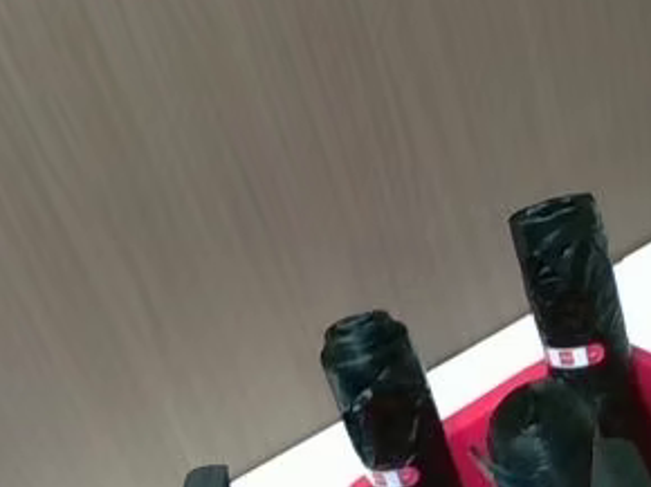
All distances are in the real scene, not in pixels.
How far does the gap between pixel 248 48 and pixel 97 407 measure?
245 mm

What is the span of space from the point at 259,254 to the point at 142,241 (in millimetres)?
77

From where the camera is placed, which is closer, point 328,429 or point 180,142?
point 180,142

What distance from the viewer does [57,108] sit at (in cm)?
52.4

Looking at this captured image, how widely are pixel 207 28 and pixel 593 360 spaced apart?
0.992 ft

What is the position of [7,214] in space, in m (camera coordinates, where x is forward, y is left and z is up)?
(0.525, 0.184, 0.018)

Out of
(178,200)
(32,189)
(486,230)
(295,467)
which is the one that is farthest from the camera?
(486,230)

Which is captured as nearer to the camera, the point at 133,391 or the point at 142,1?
the point at 142,1

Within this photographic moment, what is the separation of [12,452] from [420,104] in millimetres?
346

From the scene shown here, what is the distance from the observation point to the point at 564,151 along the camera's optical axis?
672mm

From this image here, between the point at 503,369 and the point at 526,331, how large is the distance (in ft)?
0.15

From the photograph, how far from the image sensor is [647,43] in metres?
0.68

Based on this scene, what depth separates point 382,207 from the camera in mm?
619

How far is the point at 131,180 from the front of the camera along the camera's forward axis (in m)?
0.55

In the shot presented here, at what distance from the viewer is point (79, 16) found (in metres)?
0.52

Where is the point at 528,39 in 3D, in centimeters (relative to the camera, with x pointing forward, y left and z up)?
(63.9, -15.0, 15.1)

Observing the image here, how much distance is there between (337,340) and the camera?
1.306 feet

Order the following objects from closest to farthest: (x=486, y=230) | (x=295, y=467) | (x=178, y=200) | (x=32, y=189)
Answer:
1. (x=32, y=189)
2. (x=178, y=200)
3. (x=295, y=467)
4. (x=486, y=230)

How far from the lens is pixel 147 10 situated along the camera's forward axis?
53.2 centimetres

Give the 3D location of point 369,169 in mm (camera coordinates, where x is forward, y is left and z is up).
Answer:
(609, -31, 51)

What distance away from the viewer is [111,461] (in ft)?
1.90

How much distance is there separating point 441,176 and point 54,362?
0.29 meters

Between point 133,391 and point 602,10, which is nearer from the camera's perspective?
point 133,391
